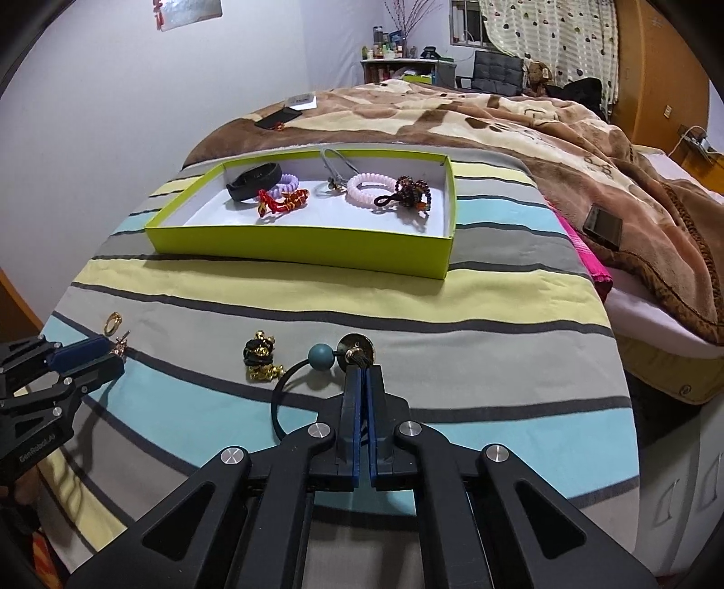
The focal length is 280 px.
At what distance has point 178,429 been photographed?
0.117m

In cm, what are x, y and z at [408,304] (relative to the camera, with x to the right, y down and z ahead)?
(2.8, 0.0, 16.1)

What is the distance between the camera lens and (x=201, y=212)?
272 millimetres

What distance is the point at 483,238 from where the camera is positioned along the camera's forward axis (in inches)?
7.68

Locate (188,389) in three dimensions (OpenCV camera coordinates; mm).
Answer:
(-100, 49, 134)

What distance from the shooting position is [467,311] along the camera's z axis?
154 millimetres

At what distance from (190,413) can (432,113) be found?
90.8 centimetres

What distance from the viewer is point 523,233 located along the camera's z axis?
0.645 ft

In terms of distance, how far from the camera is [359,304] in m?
0.164

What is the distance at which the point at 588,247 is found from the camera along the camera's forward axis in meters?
0.318

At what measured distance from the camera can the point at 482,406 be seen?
11.8 cm

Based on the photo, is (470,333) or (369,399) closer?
(369,399)

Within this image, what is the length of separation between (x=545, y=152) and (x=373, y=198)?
0.583 meters

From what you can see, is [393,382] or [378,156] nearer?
[393,382]

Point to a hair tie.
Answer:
[321,359]

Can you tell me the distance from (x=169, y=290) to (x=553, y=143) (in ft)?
3.225

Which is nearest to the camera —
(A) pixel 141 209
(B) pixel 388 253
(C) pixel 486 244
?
(B) pixel 388 253

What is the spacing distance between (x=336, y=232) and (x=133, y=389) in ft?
0.562
